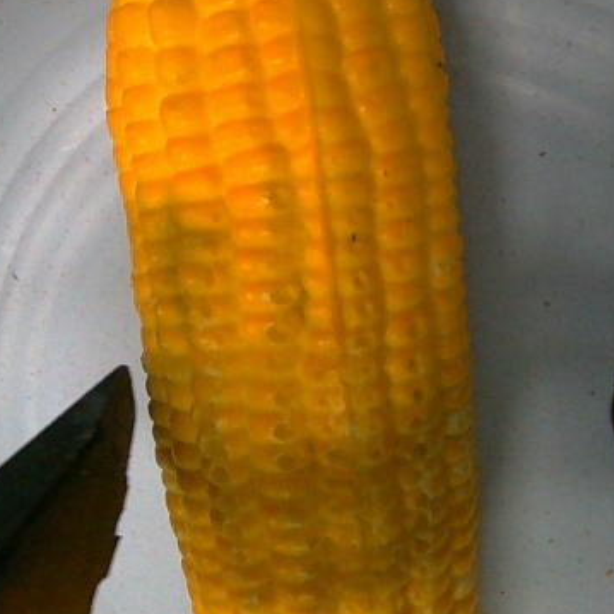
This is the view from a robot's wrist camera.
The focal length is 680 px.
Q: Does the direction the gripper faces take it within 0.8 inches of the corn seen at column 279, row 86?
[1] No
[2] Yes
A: 1
